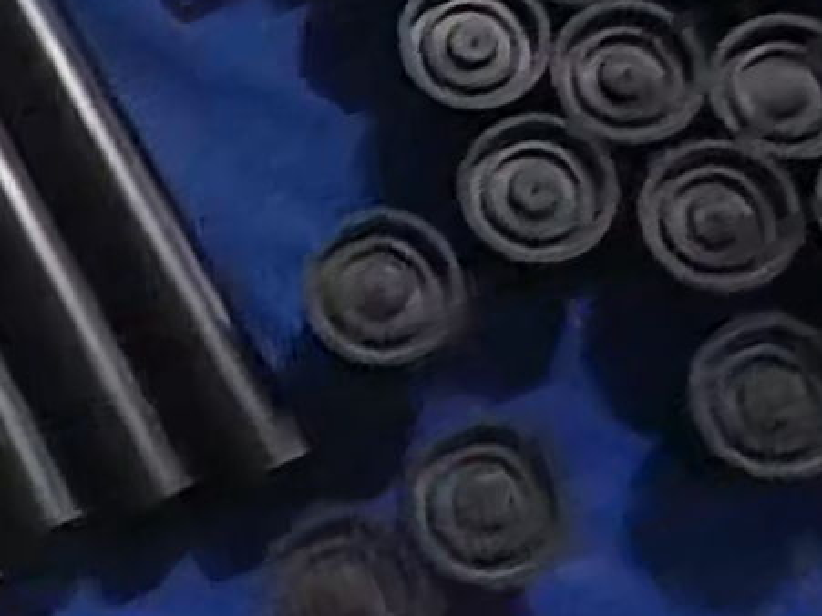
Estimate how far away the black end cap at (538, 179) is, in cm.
31.7
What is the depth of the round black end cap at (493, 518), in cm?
30.4
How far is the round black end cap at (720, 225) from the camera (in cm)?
31.1
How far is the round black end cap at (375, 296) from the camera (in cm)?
31.2
